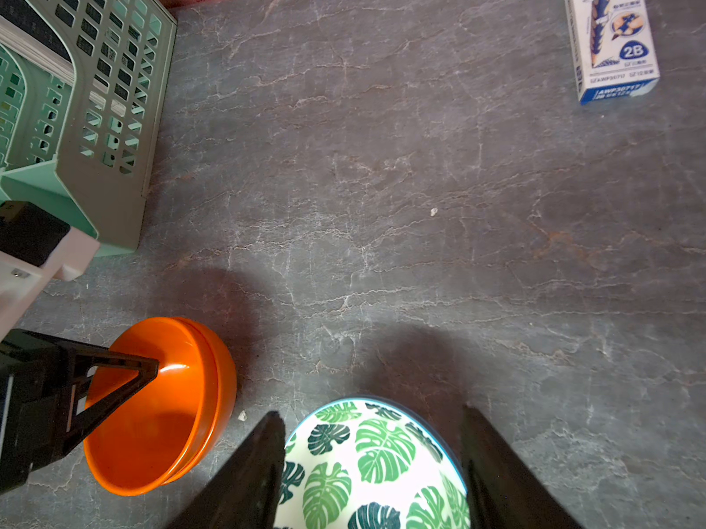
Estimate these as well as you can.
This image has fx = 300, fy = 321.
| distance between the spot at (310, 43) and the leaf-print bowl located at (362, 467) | 40.5 cm. |
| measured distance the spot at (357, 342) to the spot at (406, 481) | 9.7 cm. |
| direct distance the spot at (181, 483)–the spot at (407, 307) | 25.4 cm. |
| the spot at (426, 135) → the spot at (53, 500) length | 50.7 cm. |
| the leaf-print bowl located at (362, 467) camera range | 21.2 cm. |
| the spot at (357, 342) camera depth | 25.5 cm. |
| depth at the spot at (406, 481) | 20.1 cm. |
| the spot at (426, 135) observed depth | 27.5 cm. |
